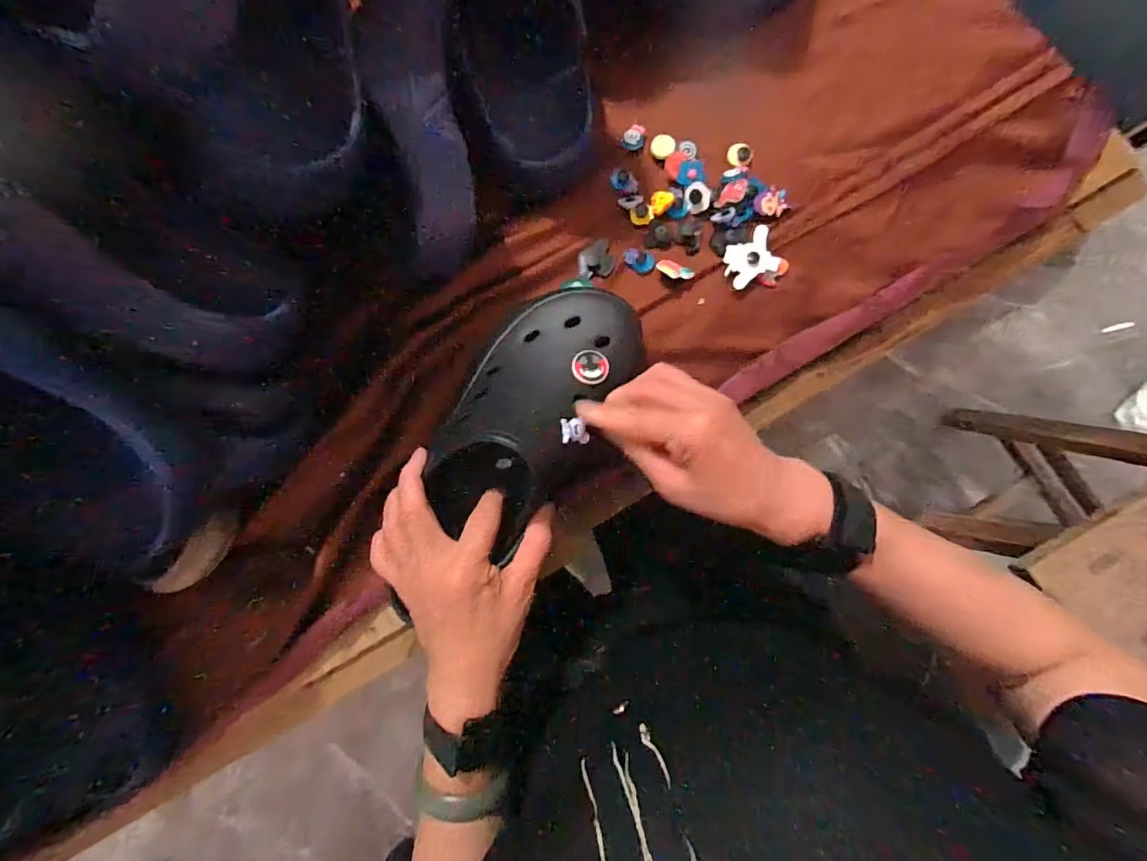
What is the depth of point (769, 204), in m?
0.413
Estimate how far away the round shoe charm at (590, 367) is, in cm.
34.4
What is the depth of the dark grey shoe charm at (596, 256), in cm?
41.9
